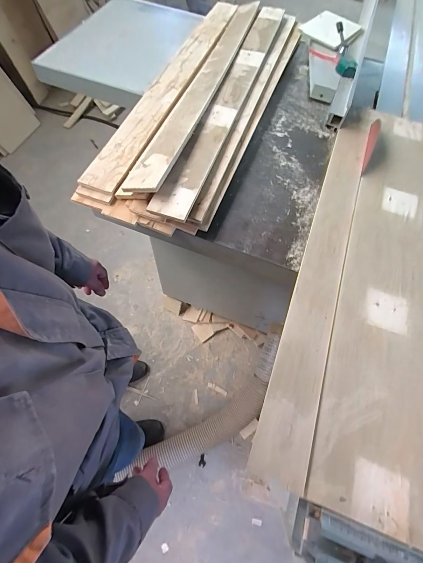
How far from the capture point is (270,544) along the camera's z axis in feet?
3.357

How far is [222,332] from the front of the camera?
1.375 metres

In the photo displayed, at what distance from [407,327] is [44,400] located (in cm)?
66.0

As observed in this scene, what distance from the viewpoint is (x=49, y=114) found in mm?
2001

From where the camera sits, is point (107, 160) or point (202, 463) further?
point (202, 463)

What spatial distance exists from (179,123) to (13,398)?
2.467 ft

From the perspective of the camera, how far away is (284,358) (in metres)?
0.532

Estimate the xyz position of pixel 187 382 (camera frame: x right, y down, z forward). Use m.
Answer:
(-0.110, 0.464, 1.280)

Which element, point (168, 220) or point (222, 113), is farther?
point (222, 113)

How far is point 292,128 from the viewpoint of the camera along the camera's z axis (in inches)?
37.34

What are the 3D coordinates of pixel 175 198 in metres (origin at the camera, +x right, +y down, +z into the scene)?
(-0.082, -0.192, 0.642)

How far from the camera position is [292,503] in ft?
1.927

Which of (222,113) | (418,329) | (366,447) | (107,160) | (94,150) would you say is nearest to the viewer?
(366,447)

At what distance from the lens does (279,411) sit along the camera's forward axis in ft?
1.601

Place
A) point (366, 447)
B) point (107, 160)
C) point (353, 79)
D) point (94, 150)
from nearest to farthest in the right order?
point (366, 447) < point (107, 160) < point (353, 79) < point (94, 150)

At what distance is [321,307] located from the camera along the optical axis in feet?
1.963

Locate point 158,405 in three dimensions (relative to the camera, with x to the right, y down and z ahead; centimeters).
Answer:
(-23.1, 54.5, 122.3)

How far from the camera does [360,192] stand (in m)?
0.784

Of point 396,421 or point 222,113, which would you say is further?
point 222,113

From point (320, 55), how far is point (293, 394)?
140.0cm

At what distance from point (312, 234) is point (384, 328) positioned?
27.1 centimetres

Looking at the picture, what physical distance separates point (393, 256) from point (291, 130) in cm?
53.8

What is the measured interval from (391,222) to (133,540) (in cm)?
88.4
